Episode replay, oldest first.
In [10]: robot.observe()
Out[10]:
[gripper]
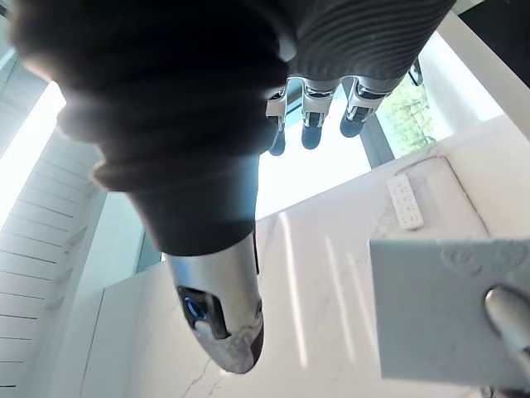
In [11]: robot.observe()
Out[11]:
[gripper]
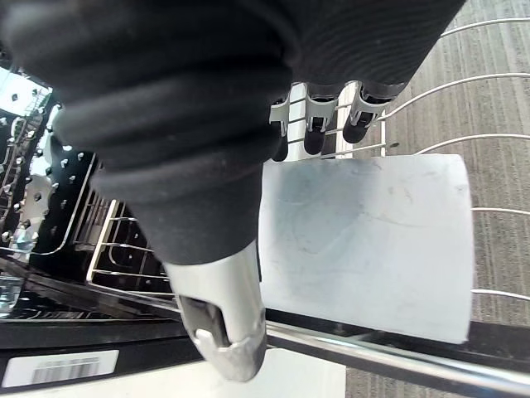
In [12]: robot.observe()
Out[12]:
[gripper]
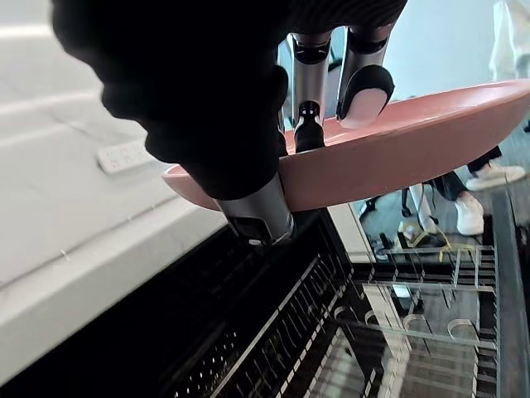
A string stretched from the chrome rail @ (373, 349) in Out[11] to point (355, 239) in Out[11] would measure 1.7 inches.
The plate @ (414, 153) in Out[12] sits 3.2 inches from the camera.
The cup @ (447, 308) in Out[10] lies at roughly 5.5 inches from the camera.
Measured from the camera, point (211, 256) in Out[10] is 2.3 inches away.
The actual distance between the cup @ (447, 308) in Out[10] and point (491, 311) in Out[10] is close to 0.8 inches.
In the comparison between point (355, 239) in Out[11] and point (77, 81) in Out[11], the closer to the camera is point (77, 81) in Out[11].
